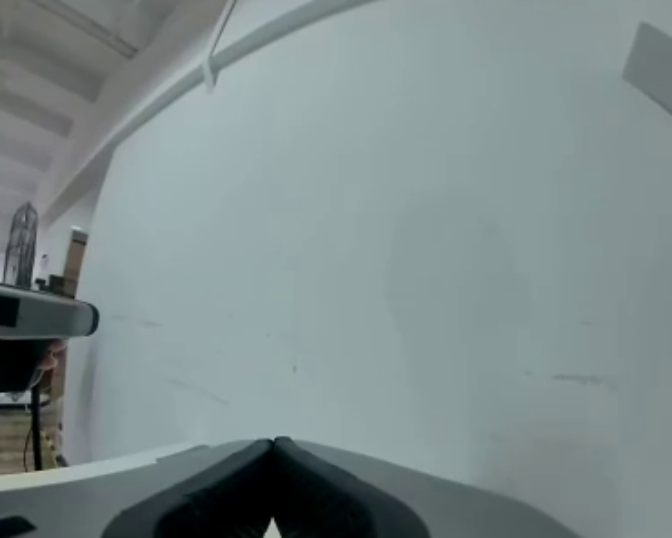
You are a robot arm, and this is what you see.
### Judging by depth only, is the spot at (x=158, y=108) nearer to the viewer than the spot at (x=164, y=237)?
No.

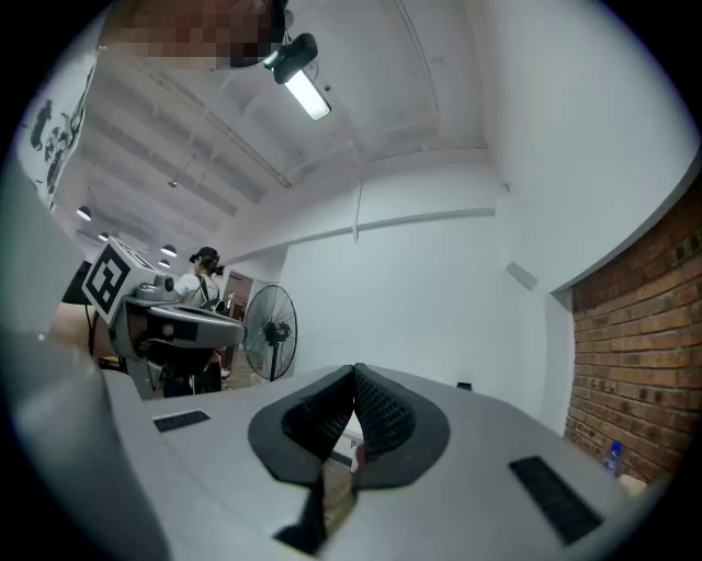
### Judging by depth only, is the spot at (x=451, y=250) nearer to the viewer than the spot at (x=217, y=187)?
Yes.

